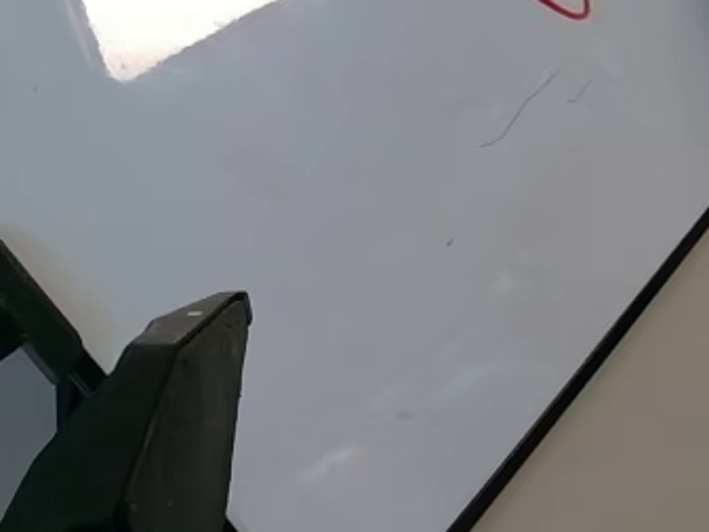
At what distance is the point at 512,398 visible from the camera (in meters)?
0.12

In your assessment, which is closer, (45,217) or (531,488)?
(45,217)

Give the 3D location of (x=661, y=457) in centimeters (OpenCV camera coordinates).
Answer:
(5.0, 3.2, 13.2)

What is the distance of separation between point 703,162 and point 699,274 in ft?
0.08

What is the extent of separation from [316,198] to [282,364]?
0.02 metres

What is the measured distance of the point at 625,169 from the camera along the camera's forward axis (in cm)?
15.1

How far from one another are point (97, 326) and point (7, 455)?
0.151 feet

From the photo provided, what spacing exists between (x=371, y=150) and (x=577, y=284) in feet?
0.14

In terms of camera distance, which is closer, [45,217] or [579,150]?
[45,217]

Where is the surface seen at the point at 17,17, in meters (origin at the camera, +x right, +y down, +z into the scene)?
(-0.037, -0.027, 0.095)

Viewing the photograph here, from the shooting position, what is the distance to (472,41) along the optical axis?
0.14 meters

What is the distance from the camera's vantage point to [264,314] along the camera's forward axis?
0.337 ft

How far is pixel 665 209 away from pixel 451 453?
7.3 centimetres

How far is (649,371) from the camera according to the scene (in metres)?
0.14

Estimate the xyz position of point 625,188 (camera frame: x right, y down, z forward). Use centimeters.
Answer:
(5.0, -1.4, 15.0)

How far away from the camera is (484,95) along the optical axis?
0.443 ft

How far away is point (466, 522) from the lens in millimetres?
110

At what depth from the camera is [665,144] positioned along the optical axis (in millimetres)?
161

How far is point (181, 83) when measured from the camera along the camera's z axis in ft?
0.34

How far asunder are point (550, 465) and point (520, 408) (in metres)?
0.01

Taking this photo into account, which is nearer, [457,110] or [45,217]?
[45,217]
